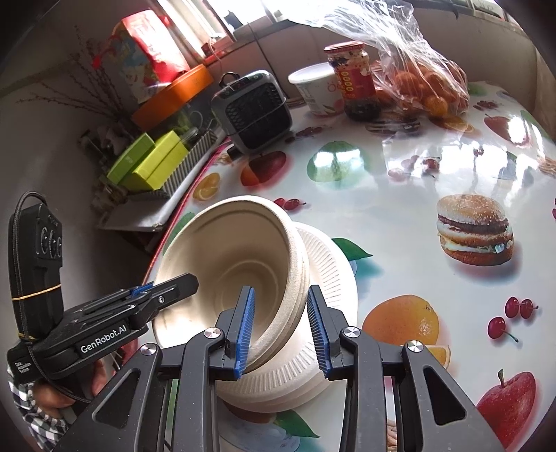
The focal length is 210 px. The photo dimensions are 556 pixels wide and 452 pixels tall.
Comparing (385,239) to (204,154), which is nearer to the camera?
(385,239)

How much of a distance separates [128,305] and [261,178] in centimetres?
25.9

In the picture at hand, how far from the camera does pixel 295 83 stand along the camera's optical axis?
1.018 feet

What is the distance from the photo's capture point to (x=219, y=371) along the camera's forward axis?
0.211 feet

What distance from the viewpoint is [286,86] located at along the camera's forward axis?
0.517m

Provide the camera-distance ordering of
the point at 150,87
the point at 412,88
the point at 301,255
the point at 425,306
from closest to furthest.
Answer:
the point at 301,255 < the point at 425,306 < the point at 412,88 < the point at 150,87

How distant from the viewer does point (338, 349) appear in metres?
0.072

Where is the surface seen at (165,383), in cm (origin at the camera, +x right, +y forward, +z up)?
(-4.4, 6.2, -5.8)

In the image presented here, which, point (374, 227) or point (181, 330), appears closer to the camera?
point (181, 330)

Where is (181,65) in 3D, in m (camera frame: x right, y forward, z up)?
(-0.293, 0.450, 0.524)

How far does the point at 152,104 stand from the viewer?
1.497 ft

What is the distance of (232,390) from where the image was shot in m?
0.129

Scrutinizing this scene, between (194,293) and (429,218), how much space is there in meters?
0.227

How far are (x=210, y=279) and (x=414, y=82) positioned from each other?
1.297 feet

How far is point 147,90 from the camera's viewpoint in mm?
431

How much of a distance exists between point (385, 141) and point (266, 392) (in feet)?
1.038

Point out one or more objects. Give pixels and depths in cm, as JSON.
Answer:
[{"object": "bowl", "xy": [226, 264], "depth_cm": 18.9}]

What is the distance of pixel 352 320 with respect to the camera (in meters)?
0.138
